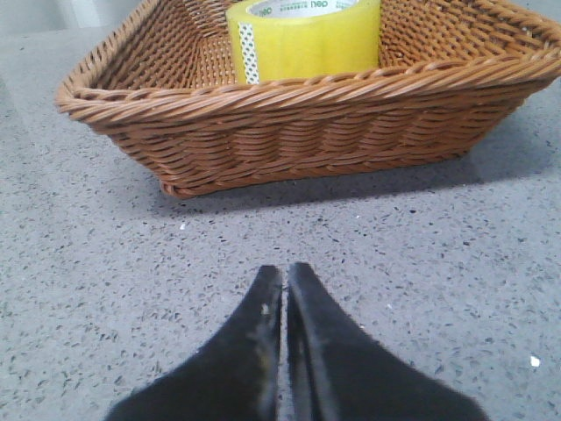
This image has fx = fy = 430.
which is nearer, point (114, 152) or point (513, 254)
Point (513, 254).
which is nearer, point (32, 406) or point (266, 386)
Point (266, 386).
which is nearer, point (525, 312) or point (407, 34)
Point (525, 312).
